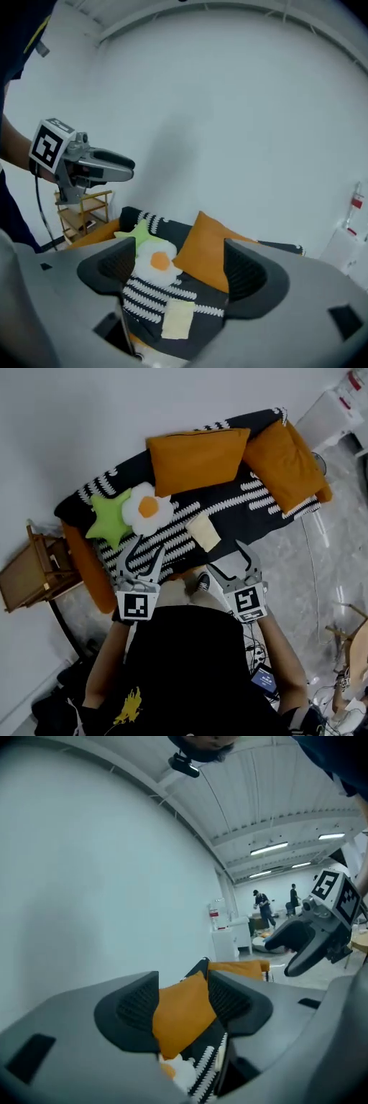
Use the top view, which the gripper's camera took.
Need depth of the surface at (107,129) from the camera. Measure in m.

Roughly 0.923 m

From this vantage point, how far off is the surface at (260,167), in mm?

Roughly 657 mm

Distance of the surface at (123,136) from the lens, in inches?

Roughly 35.2 in

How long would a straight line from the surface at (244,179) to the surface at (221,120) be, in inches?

Roughly 17.2 in

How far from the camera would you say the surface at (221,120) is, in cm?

Roughly 67.3 cm

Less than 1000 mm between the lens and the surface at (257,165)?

Yes

